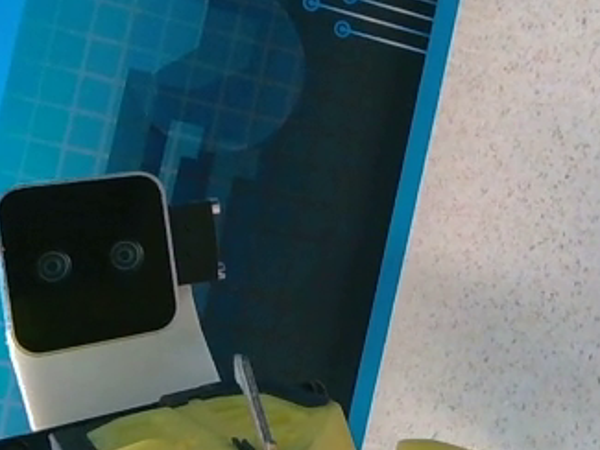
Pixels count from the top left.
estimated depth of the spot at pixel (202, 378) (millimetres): 192
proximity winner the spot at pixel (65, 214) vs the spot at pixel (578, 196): spot at pixel (65, 214)
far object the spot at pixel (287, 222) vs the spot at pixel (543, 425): spot at pixel (287, 222)
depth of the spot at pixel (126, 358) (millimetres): 185
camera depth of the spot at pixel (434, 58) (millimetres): 755
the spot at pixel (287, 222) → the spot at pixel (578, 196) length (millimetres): 355
